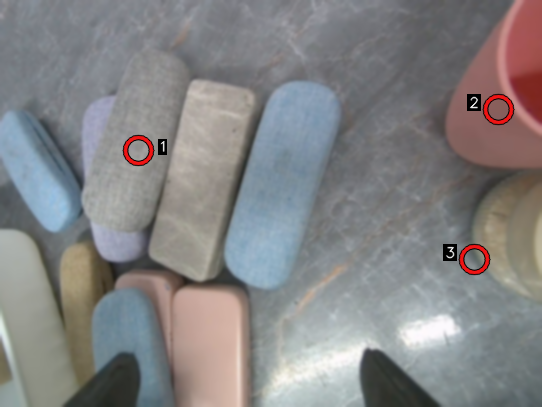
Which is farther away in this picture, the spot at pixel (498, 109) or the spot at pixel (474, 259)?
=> spot at pixel (474, 259)
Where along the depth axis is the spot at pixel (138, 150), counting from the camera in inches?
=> 8.8
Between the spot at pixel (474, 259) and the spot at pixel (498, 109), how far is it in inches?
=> 4.9
